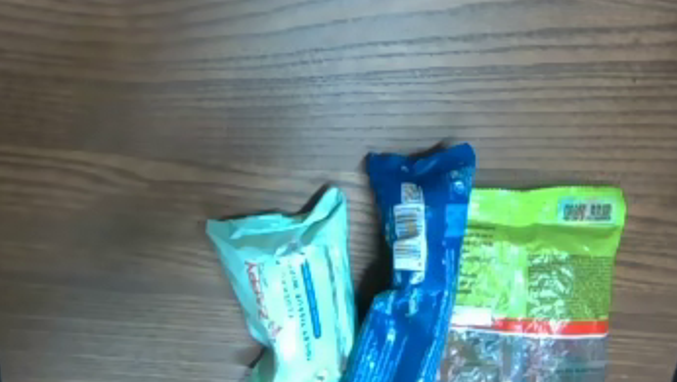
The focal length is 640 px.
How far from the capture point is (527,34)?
0.376 meters

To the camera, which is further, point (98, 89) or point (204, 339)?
point (204, 339)

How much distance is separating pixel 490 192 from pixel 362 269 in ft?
0.293

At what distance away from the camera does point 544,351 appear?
38.6 cm

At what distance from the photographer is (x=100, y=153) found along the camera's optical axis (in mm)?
351

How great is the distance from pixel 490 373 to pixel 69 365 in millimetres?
248

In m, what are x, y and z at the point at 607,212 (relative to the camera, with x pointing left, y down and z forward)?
(-0.167, 0.013, 0.399)

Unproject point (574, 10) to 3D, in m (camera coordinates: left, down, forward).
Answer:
(-0.142, -0.108, 0.378)

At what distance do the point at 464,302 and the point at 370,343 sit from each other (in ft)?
0.215

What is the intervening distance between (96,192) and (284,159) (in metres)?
0.107

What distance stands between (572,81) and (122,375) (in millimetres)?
322

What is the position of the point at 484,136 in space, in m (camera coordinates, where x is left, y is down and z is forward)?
(-0.088, -0.033, 0.384)

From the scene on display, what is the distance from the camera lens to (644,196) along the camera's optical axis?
40.9 cm

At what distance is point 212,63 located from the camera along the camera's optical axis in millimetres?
351

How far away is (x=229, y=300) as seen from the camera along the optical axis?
37.9 cm

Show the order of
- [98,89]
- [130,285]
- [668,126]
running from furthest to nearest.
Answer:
1. [668,126]
2. [130,285]
3. [98,89]

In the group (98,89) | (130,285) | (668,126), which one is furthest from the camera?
(668,126)

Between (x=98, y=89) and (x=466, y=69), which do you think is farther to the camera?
(x=466, y=69)

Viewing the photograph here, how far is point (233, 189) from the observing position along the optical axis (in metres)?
0.367

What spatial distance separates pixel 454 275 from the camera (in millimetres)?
350

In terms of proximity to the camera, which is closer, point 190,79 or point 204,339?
point 190,79

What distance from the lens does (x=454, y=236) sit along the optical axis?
1.150 feet
